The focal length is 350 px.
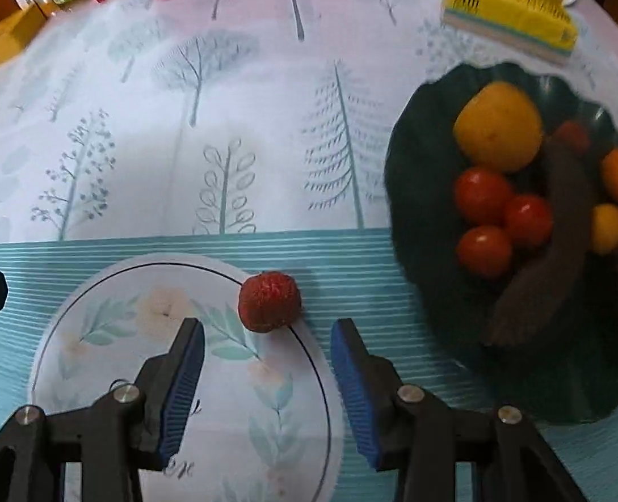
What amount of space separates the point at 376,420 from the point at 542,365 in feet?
0.437

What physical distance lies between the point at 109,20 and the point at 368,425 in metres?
0.488

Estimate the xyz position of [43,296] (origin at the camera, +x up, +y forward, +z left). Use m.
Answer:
(-0.034, 0.187, 0.182)

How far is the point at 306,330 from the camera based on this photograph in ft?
0.571

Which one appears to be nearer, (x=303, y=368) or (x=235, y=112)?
(x=303, y=368)

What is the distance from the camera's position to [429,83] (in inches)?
7.66

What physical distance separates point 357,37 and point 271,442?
0.986 feet

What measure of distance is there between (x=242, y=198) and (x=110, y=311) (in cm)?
10.7

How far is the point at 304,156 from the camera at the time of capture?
21.2 cm

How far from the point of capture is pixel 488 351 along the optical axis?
14.4 cm

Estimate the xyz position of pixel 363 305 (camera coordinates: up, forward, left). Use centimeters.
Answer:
(-2.8, 17.7, -2.8)

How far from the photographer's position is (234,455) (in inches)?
5.98

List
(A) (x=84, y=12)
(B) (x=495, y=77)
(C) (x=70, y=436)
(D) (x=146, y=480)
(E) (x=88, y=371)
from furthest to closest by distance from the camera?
(A) (x=84, y=12) → (B) (x=495, y=77) → (E) (x=88, y=371) → (D) (x=146, y=480) → (C) (x=70, y=436)

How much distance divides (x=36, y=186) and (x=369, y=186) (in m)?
0.265

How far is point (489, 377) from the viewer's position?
5.30 inches

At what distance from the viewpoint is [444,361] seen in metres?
0.163

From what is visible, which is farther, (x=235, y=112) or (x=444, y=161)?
(x=235, y=112)

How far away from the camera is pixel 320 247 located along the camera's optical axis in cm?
18.9

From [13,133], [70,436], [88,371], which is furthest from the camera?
[13,133]

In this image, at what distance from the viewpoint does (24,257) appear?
199 mm

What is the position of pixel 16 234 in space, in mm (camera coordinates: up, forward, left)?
(11, 207, 235)

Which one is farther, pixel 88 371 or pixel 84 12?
pixel 84 12

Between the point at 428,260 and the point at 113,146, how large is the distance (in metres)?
0.235
